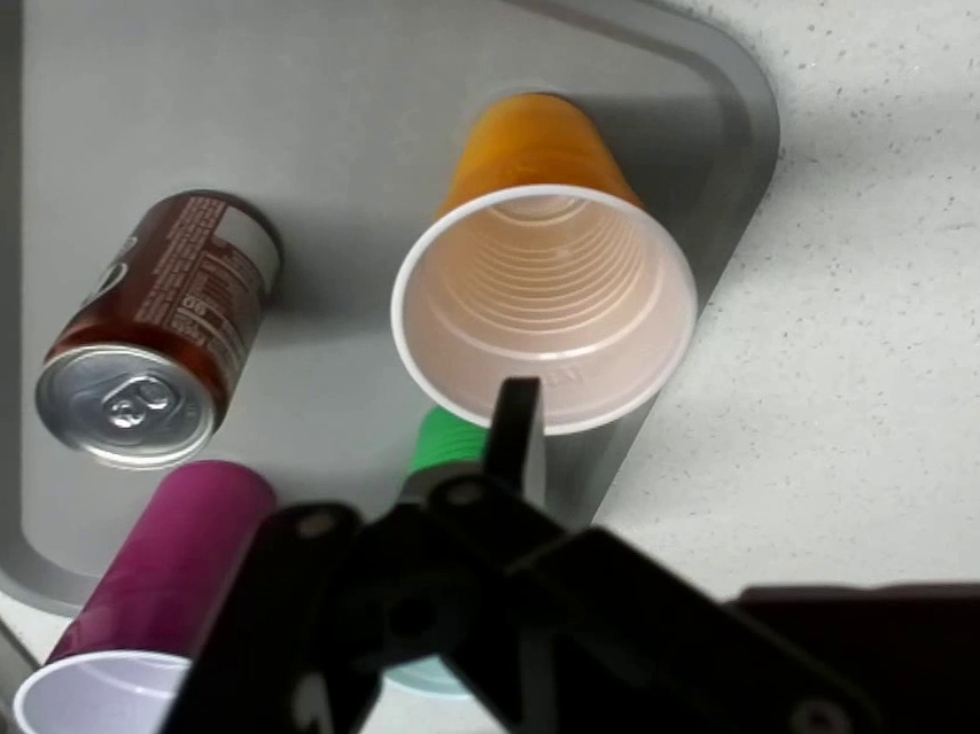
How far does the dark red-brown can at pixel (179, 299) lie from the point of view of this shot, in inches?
11.2
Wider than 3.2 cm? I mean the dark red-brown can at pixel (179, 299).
yes
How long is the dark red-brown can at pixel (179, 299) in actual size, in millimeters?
112
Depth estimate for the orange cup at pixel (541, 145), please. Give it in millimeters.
273
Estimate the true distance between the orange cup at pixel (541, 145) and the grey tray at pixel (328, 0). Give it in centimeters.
10.6
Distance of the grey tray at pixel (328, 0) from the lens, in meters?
0.307
